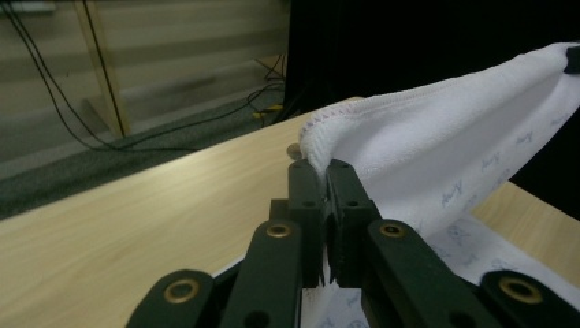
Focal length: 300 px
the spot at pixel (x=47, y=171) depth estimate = 119.7 cm
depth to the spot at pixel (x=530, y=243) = 39.1 cm
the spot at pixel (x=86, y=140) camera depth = 136.1 cm
